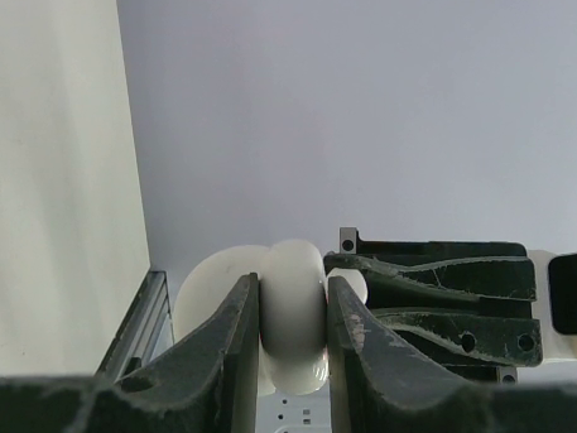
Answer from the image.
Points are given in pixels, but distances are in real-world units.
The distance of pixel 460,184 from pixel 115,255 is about 53.0 cm.
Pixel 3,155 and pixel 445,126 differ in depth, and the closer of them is pixel 3,155.
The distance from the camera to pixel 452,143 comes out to 76.2 cm.
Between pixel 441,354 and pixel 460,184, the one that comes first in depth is pixel 441,354.
